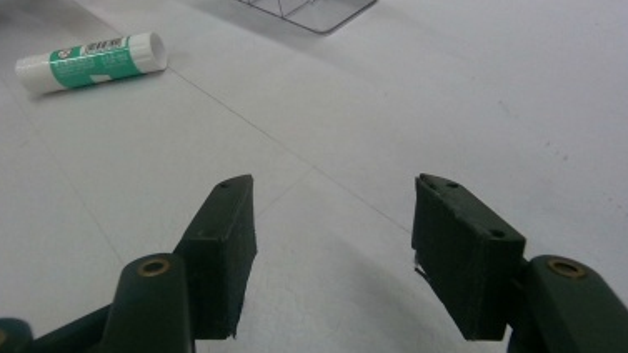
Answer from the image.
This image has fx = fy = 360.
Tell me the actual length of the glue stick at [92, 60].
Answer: 4.0 inches
